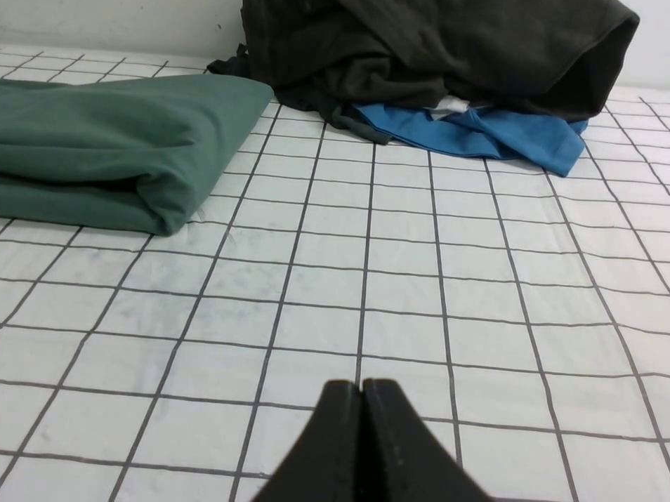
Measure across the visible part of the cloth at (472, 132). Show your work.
Actual size ≈ 19.5 cm
Opposite edges: (364, 116), (582, 150)
Size in the image = √((582 − 364)² + (150 − 116)²) = 221 px
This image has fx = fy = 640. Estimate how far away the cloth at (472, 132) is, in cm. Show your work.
Distance = focal length × actual size / size in the image = 640 × 19.5 / 221 = 56.5 cm
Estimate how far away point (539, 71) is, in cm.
54.9
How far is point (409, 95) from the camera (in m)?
0.588
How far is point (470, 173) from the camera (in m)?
0.530
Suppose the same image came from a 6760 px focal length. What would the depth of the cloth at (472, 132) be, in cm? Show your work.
Distance = focal length × actual size / size in the image = 6760 × 19.5 / 221 = 596.5 cm
